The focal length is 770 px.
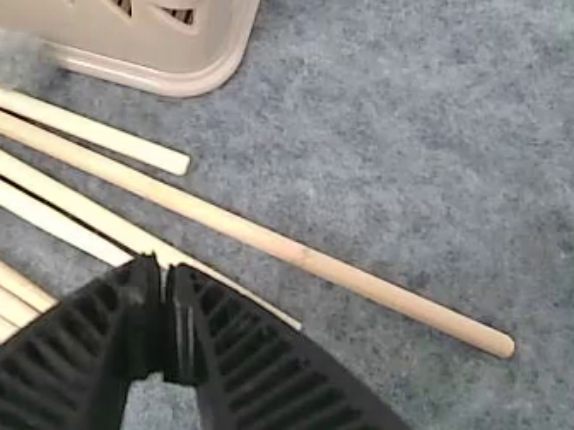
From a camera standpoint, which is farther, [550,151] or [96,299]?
[550,151]

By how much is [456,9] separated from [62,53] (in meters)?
0.114

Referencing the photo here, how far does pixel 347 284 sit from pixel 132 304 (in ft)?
0.282

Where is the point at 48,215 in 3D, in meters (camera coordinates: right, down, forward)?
(-0.059, 0.001, 0.187)

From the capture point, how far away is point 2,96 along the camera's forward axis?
196mm

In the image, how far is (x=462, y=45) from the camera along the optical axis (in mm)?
224

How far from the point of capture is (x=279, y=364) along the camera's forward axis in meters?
0.105

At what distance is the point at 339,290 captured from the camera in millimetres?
195

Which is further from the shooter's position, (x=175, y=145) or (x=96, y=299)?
(x=175, y=145)

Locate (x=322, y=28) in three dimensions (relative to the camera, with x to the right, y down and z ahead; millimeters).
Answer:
(10, -54, 221)

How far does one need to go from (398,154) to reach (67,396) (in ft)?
0.436

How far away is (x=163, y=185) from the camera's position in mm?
194

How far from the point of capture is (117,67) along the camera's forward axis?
0.203 meters

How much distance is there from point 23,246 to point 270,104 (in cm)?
7.5

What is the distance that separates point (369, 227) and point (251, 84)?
0.050m

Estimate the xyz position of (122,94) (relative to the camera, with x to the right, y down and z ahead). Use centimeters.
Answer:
(-4.4, -3.2, 20.5)

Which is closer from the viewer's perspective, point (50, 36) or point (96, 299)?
point (96, 299)

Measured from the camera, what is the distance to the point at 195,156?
20.2cm

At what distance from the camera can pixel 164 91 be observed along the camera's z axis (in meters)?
0.205

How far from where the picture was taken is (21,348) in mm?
102

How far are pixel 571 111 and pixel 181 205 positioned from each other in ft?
0.360

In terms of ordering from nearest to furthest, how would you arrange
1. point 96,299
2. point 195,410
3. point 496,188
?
point 96,299
point 195,410
point 496,188

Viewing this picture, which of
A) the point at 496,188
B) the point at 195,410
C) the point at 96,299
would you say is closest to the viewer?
the point at 96,299
